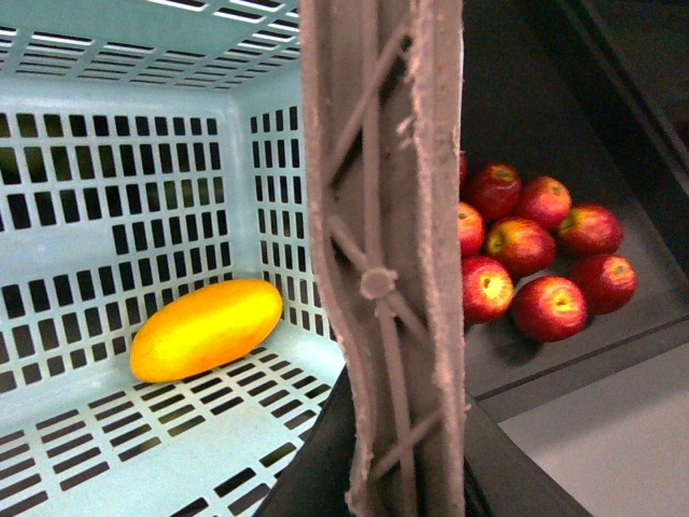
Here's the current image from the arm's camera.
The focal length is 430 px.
| point x=571, y=338 camera depth (centimeters) | 52.8 |
| point x=58, y=437 camera depth (centimeters) | 26.0 |
| point x=269, y=195 camera depth (centimeters) | 33.2 |
